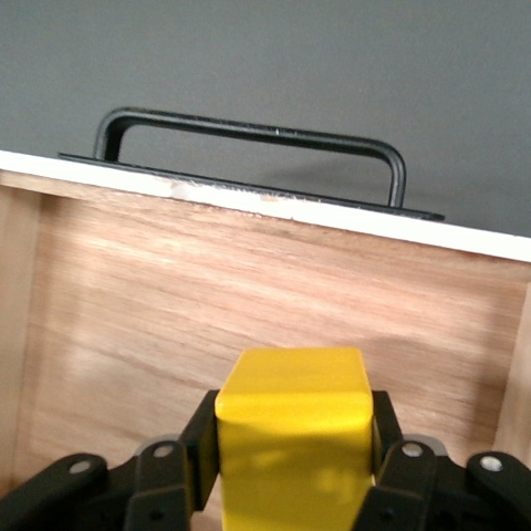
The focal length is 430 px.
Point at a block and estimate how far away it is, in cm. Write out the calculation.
Pixel: (293, 406)
Opposite edges: (218, 439), (371, 439)
Apparent size = 371 − 218 = 153 px
Real size ≈ 4.8 cm
Distance from the camera = focal length × real size ÷ apparent size = 430 × 4.8 ÷ 153 = 13.5 cm
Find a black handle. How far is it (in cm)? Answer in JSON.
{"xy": [118, 121], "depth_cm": 22.4}
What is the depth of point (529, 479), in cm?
10.1
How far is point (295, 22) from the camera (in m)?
0.326
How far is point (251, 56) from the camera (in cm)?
33.7
